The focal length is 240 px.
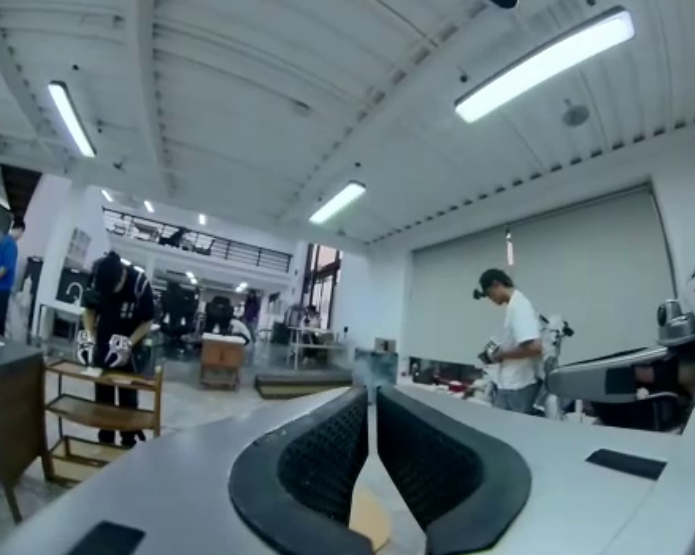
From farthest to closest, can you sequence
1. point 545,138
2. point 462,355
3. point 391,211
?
point 391,211, point 462,355, point 545,138

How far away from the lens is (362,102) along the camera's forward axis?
1.690 metres

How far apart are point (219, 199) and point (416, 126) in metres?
3.134

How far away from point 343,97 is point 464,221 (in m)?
2.221

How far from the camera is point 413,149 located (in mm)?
2144

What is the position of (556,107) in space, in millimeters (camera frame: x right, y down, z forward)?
(1632, -1355, 1244)

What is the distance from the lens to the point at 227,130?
209.7 cm

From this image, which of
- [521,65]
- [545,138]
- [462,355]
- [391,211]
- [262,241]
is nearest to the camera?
[521,65]

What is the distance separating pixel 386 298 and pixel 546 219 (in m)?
2.755

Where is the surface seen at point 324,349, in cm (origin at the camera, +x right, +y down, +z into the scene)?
(-51.9, 160.8, 524.3)

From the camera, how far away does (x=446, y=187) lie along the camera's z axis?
2676 millimetres

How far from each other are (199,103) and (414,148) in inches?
82.52

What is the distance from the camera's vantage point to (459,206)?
10.062 ft

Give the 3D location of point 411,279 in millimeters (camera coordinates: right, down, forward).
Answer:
(1087, 44, 3973)

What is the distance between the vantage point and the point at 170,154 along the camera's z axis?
2.428 m

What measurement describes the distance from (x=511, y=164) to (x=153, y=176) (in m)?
4.487

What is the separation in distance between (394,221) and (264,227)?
7.183 ft

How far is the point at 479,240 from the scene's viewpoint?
301.6 centimetres

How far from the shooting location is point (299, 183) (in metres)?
3.002

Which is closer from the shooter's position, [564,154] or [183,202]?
[564,154]

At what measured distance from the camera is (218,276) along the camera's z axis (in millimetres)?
4953

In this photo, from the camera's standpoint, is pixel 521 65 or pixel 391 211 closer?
pixel 521 65

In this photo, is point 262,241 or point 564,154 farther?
point 262,241
